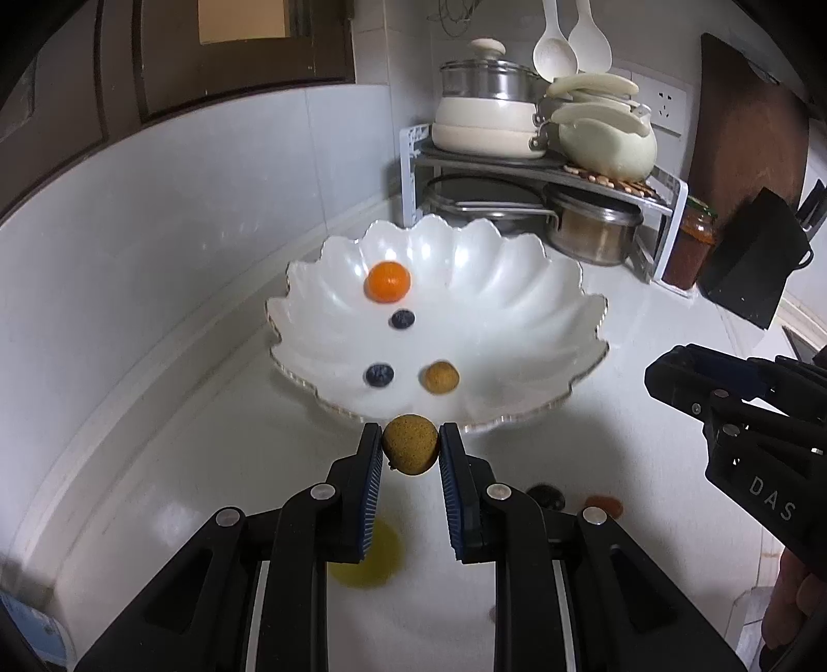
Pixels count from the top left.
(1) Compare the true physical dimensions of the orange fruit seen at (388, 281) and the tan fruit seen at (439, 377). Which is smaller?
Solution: the tan fruit
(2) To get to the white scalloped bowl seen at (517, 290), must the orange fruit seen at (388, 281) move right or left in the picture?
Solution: right
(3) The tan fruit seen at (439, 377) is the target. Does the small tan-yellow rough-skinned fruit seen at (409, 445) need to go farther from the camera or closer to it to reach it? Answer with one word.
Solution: farther
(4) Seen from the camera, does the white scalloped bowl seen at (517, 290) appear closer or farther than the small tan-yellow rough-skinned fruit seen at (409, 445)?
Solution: farther
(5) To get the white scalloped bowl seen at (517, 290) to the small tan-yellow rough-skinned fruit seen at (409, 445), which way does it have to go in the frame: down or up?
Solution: down
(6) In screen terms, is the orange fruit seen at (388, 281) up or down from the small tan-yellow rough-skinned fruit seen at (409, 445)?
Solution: up
